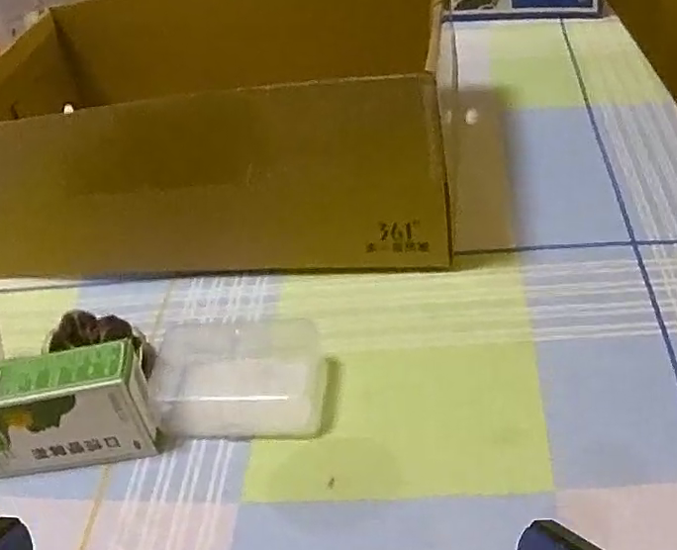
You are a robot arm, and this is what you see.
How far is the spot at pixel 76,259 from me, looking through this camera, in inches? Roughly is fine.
19 inches.
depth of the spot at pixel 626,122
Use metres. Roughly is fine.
0.54 metres.
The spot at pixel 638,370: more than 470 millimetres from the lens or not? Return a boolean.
False
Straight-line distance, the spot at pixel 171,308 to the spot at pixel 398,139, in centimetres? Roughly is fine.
18 centimetres.
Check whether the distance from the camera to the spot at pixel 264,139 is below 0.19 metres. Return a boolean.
False
